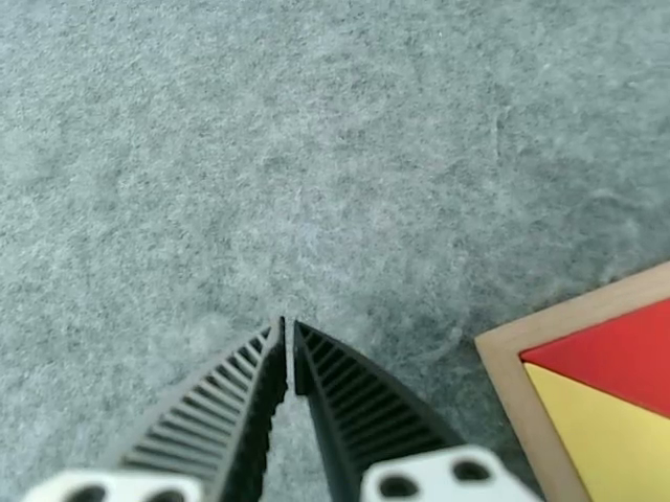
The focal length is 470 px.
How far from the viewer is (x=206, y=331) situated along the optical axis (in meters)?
0.17

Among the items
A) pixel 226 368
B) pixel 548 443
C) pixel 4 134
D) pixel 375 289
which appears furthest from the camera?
pixel 4 134

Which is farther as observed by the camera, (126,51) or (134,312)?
(126,51)

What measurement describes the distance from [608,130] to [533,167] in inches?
1.04

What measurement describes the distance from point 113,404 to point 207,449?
111 millimetres

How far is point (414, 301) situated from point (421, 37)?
0.11 metres

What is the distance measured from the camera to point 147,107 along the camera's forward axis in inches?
8.83

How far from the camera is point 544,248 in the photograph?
0.489ft

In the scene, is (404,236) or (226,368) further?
(404,236)

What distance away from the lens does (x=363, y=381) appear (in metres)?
0.10

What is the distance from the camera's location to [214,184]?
196mm

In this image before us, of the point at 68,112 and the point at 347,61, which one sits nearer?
the point at 347,61

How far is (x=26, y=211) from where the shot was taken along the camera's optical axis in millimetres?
223

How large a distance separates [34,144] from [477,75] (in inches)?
8.42

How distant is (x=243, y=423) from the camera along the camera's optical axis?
0.09m

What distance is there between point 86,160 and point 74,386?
4.14 inches

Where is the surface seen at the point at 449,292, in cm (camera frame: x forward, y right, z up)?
(15.3, 3.7, -1.2)

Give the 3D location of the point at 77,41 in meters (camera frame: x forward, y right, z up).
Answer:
(0.258, -0.140, 0.117)

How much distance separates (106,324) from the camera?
0.19m

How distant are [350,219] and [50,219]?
0.14m

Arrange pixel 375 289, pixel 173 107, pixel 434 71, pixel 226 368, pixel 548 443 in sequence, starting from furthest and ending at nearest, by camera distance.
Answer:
pixel 173 107 > pixel 434 71 > pixel 375 289 > pixel 548 443 > pixel 226 368

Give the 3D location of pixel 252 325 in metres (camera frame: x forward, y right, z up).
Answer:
(0.168, -0.029, -0.025)

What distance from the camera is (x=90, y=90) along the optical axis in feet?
0.79
